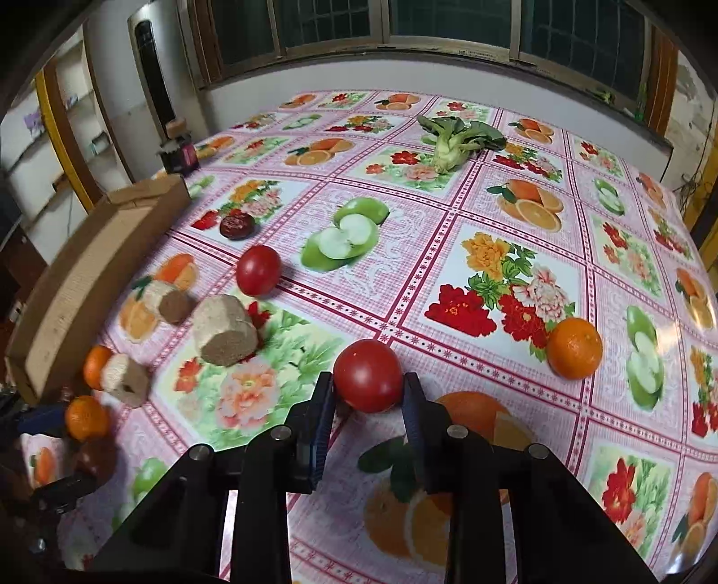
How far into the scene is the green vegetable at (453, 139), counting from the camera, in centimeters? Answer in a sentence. The camera is separated from the green vegetable at (453, 139) by 24.8cm.
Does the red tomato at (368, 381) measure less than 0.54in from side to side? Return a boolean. false
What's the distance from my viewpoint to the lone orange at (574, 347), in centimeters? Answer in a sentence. The camera sees the lone orange at (574, 347) at a depth of 10.9cm.
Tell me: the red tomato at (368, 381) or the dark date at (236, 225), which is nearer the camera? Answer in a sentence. Between the red tomato at (368, 381) and the dark date at (236, 225), the one more in the foreground is the red tomato.
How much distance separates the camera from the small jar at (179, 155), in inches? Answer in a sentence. In this image, the depth of the small jar at (179, 155) is roughly 11.5in.
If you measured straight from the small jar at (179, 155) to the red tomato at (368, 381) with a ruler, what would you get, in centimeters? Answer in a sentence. The 3D distance between the small jar at (179, 155) and the red tomato at (368, 381) comes to 42.1cm.
